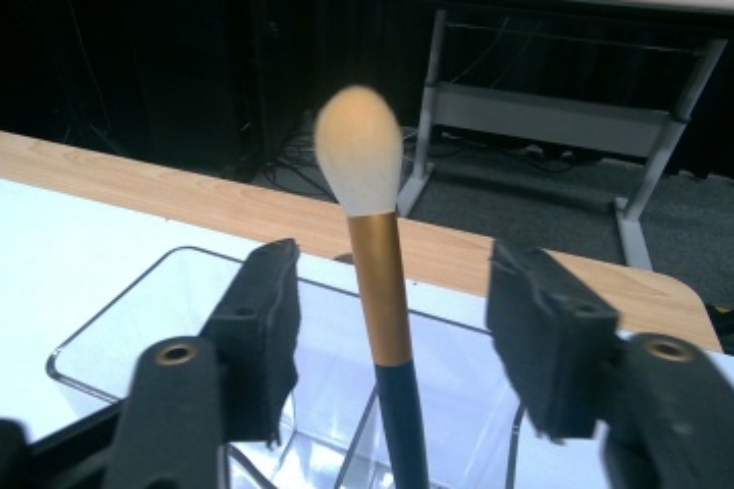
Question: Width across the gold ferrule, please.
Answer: Something like 1.2 cm.

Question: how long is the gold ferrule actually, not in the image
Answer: 4.5 cm.

